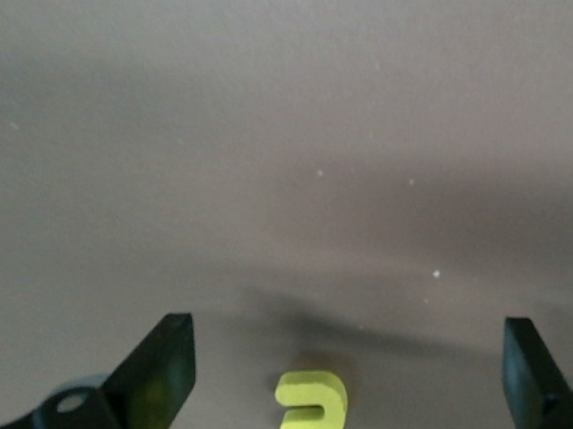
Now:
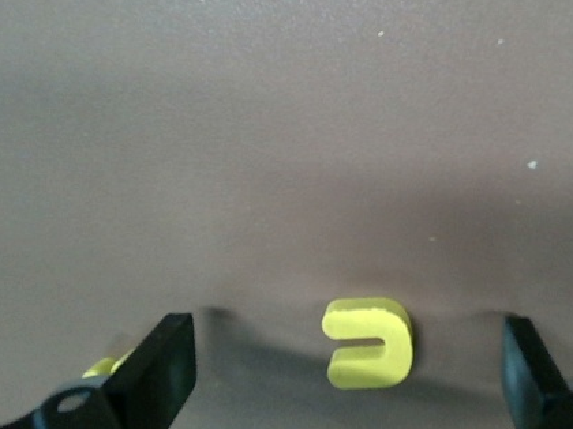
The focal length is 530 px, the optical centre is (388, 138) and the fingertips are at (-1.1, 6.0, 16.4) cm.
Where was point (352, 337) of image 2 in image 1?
[298, 404]
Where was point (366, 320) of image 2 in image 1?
[309, 392]
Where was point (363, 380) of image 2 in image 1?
out of view
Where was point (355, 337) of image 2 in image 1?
[301, 404]
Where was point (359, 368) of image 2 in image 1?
[304, 427]
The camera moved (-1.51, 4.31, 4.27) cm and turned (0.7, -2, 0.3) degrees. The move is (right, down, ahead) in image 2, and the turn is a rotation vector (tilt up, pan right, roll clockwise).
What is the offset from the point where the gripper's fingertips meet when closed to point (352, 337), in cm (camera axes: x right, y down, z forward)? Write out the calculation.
Match in image 1: (298, 404)
Lens distortion: small
Corrected for the turn = (298, 404) rotated by (-0.7, 2, -0.3) degrees = (318, 411)
Disparity in y = 411 - 337 = 74 px
Pixels from centre = 411 - 138 = 273 px
Depth = (focal length × move down - pixels from centre × move ahead) / disparity = (530 × 4.31 - 273 × 4.27) / 74 = (2284.3 - 1165.71) / 74 = 1118.59 / 74 = 15.1 cm
Right of the camera = (x - centre x) × depth / focal length = (352 - 388) × 15.1 / 530 = -1.0 cm
Down from the camera = (y - centre y) × depth / focal length = (337 - 138) × 15.1 / 530 = 5.7 cm
From the fingertips = (right, down, depth) - fingertips = (-1.0, 5.7, 15.1) - (-1.1, 6.0, 16.4) = (0.1, -0.3, -1.3) cm
Between the fingers? yes
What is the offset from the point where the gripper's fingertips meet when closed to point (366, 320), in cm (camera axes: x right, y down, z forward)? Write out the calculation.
Match in image 1: (309, 392)
Lens distortion: small
Corrected for the turn = (309, 392) rotated by (-0.7, 2, -0.3) degrees = (329, 399)
Disparity in y = 399 - 320 = 79 px
Pixels from centre = 399 - 138 = 261 px
Depth = (focal length × move down - pixels from centre × move ahead) / disparity = (530 × 4.31 - 261 × 4.27) / 79 = (2284.3 - 1114.47) / 79 = 1169.83 / 79 = 14.8 cm
Right of the camera = (x - centre x) × depth / focal length = (366 - 388) × 14.8 / 530 = -0.6 cm
Down from the camera = (y - centre y) × depth / focal length = (320 - 138) × 14.8 / 530 = 5.1 cm
From the fingertips = (right, down, depth) - fingertips = (-0.6, 5.1, 14.8) - (-1.1, 6.0, 16.4) = (0.5, -0.9, -1.6) cm
Between the fingers? maybe
